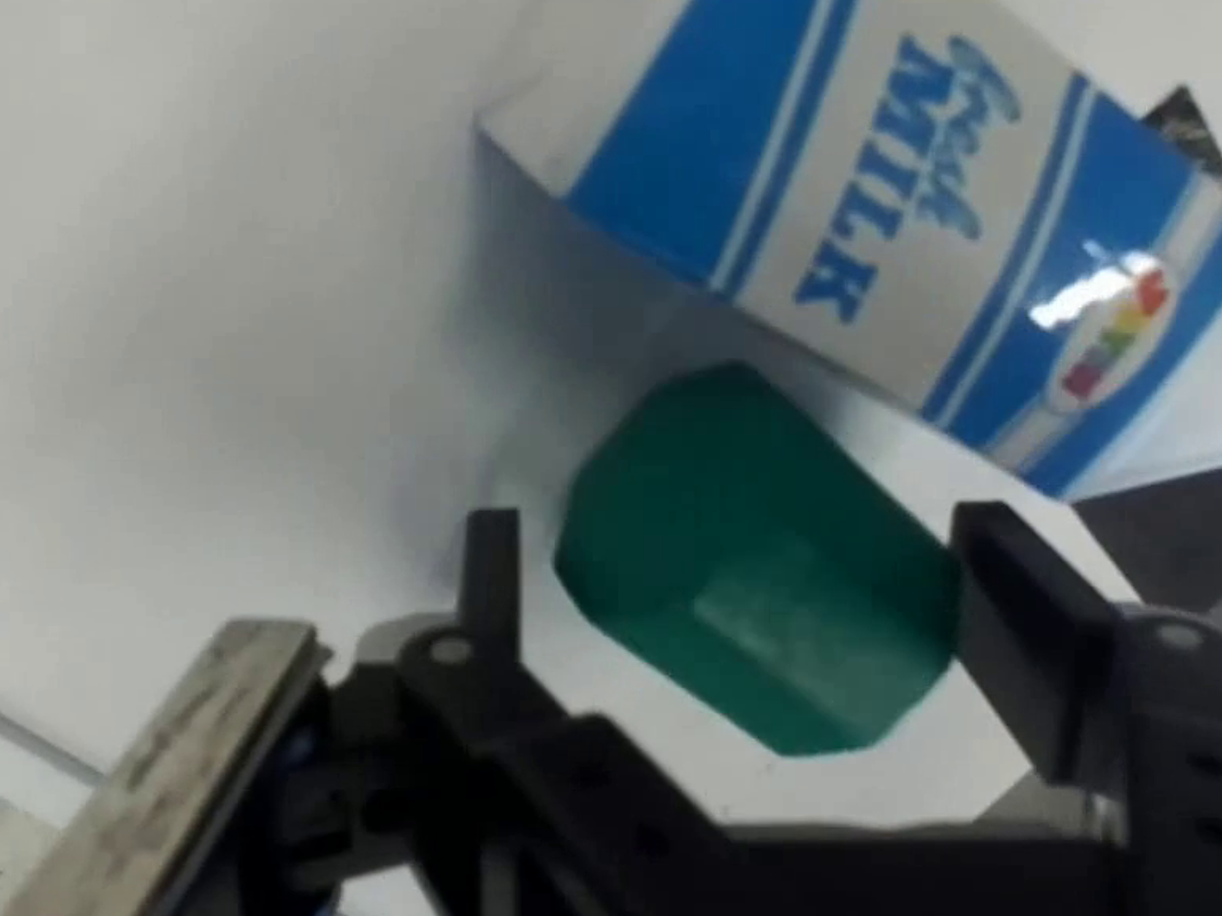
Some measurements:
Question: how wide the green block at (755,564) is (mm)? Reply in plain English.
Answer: Best guess: 38 mm.

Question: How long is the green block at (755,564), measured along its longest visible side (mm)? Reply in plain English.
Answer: Roughly 55 mm.

